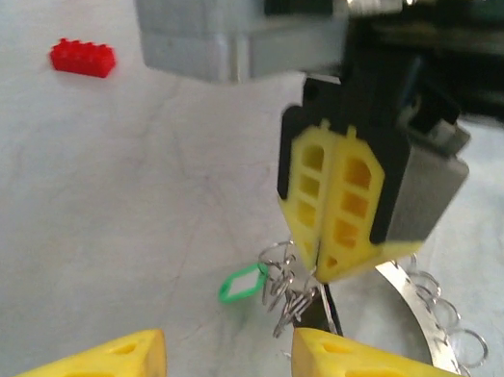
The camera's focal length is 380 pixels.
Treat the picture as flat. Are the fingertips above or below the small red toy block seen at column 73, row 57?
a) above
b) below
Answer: b)
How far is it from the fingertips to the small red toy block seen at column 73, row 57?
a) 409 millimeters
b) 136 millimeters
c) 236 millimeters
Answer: a)
